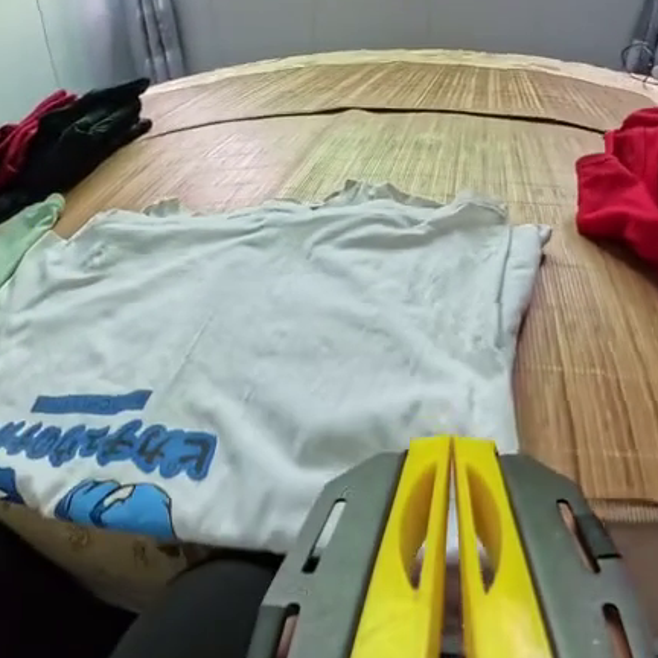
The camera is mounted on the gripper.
i need the depth for point <143, 361>
In metres, please. Tell me briefly.
Answer: Depth: 0.436 m.
the camera and point <578, 439> more than 0.5 m apart?
Answer: No
Point <111, 276> or point <81, 550>, farther from camera? Tell me briefly.
Answer: I'd go with point <111, 276>.
